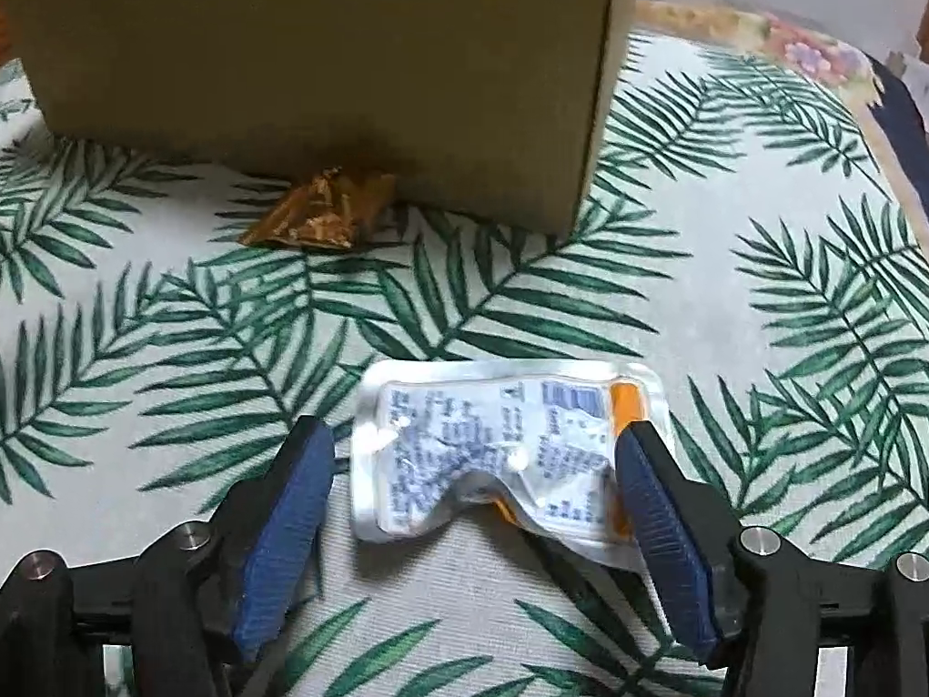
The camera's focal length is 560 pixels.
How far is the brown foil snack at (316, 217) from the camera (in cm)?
18.7
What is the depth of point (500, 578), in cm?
11.9
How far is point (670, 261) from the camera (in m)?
0.19
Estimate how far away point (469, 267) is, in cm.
18.6
